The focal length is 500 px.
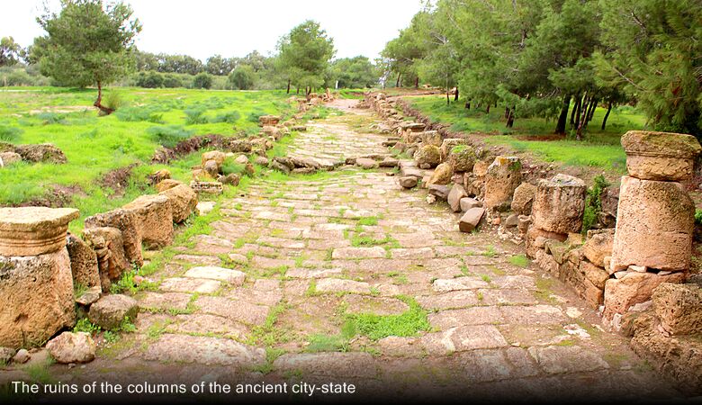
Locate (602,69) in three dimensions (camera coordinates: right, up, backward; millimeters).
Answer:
(4337, 2289, -8641)

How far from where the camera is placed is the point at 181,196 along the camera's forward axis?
7758mm

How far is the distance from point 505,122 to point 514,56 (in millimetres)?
4383

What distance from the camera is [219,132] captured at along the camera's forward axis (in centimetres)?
1559

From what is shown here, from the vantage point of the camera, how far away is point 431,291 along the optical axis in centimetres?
585

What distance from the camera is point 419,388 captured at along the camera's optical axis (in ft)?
12.5

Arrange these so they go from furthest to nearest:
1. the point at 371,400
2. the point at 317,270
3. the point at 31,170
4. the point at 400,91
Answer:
the point at 400,91, the point at 31,170, the point at 317,270, the point at 371,400

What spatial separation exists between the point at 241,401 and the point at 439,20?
72.3 ft

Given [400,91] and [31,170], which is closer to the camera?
[31,170]

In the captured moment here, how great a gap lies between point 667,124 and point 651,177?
13.2 feet

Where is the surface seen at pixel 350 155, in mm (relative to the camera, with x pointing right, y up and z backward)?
(-15, 1539, -16328)

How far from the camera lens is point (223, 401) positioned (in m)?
3.51

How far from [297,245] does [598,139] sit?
8968mm

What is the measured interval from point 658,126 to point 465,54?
10.6 meters

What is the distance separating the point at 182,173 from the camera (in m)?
10.5

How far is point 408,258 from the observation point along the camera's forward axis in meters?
7.01

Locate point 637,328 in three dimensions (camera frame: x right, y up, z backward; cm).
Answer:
(254, -112, -445)

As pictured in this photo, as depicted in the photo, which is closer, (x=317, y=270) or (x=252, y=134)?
(x=317, y=270)

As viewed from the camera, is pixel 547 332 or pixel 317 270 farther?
pixel 317 270

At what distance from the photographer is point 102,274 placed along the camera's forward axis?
519cm

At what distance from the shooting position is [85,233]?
17.0 feet

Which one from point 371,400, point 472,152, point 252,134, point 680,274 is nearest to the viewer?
point 371,400

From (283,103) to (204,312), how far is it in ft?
84.6
